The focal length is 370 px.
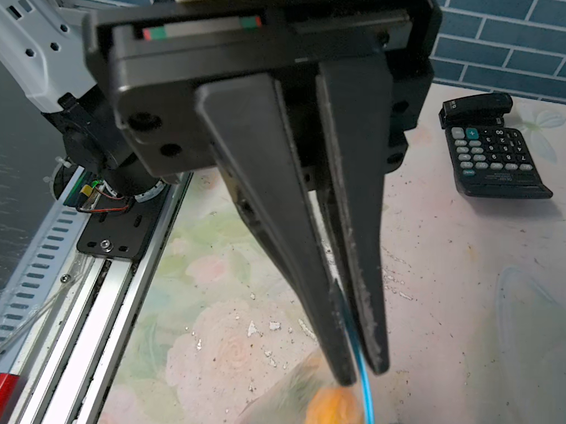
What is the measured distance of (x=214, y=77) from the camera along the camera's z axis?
104 mm

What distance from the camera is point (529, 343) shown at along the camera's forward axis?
37.7 centimetres

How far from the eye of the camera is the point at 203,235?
0.490 m

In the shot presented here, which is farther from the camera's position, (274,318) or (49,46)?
(274,318)

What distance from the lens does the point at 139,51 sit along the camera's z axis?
11.0 centimetres

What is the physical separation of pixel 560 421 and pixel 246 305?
36.2 cm

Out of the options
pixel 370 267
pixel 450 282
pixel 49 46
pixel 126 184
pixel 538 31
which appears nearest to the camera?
pixel 370 267

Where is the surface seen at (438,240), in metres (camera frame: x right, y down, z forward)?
(0.202, 0.036, 0.453)

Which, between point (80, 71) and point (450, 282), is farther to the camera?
point (450, 282)

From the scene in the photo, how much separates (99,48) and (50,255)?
43.9cm

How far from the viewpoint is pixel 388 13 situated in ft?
0.381

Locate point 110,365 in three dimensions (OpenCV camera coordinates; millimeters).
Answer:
(-168, 149, 426)

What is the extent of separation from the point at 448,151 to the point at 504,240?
0.150m

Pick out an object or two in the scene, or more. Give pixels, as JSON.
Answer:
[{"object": "thin light-blue zipper strip", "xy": [364, 396]}]

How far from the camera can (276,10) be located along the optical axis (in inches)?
4.44

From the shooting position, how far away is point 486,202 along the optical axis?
1.555ft

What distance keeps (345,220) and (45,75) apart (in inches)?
14.24

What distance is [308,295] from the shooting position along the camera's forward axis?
0.102 meters
